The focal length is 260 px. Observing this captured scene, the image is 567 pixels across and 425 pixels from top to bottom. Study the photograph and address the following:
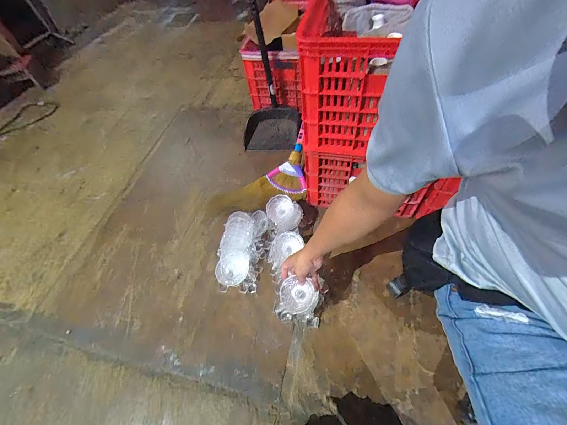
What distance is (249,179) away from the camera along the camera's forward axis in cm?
118.6

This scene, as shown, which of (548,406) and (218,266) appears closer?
(548,406)

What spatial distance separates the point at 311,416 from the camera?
2.223ft

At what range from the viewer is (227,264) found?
2.890ft

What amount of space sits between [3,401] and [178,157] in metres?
1.002

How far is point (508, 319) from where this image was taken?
1.013 feet

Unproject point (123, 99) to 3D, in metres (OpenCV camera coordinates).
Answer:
(-0.951, -0.672, 1.544)

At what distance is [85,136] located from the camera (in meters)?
1.442

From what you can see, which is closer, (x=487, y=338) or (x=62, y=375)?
(x=487, y=338)

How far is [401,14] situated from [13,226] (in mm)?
1649

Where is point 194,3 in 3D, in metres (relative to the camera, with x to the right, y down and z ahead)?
(-0.690, -1.618, 2.015)

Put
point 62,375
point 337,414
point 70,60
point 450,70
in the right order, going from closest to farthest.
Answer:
point 450,70, point 337,414, point 62,375, point 70,60

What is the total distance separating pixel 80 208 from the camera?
109.1cm

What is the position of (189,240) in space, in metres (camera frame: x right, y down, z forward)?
(-0.357, 0.108, 0.990)

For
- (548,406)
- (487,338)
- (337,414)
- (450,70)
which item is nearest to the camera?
(450,70)

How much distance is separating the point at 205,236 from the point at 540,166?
959mm

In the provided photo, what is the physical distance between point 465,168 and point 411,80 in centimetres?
8.5

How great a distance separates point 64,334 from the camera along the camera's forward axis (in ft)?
2.786

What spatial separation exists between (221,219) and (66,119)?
3.957 feet

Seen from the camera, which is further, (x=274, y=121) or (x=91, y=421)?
(x=274, y=121)

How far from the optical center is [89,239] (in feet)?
3.296

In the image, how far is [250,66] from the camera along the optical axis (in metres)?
1.217

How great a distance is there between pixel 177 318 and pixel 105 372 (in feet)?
0.774
